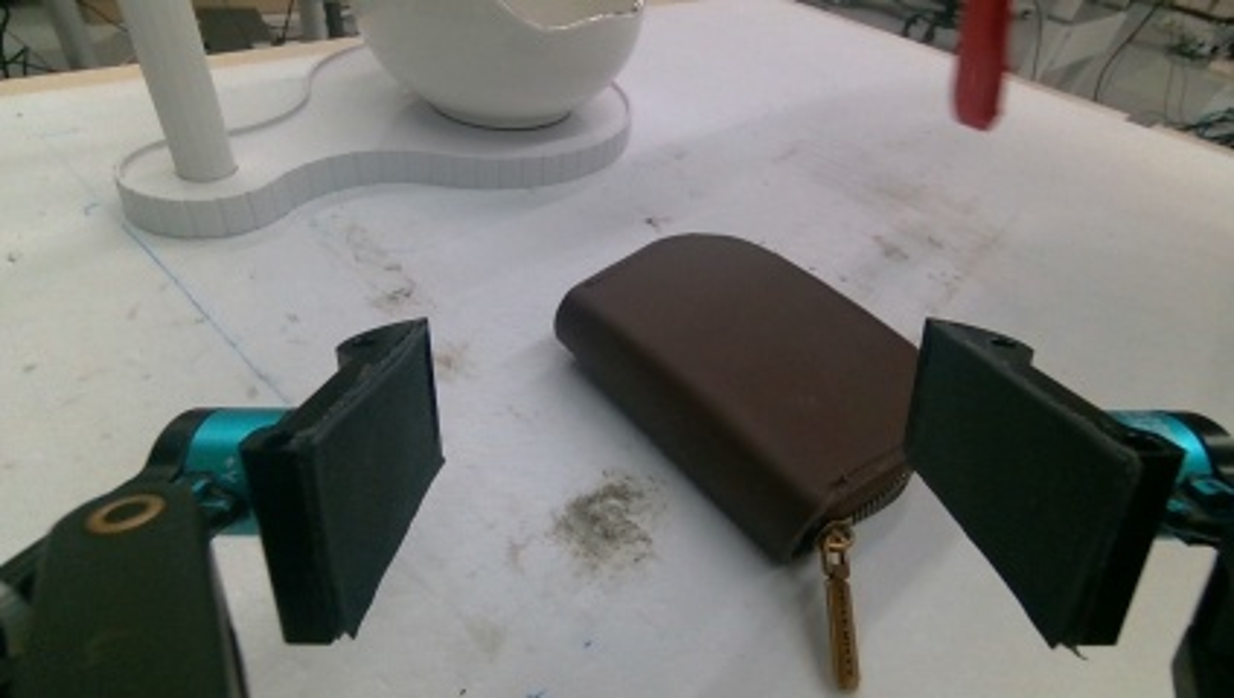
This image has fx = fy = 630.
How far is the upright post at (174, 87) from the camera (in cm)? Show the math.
Actual span ≈ 2.0 cm
Edge pixels: (153, 95), (210, 75)
Span in the image = √((210 − 153)² + (95 − 75)²) = 60 px
Distance from the camera = focal length × actual span / span in the image = 630 × 2.0 / 60 = 21.0 cm
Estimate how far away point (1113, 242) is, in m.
0.35
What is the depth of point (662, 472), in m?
0.18
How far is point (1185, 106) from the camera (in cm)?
286.3
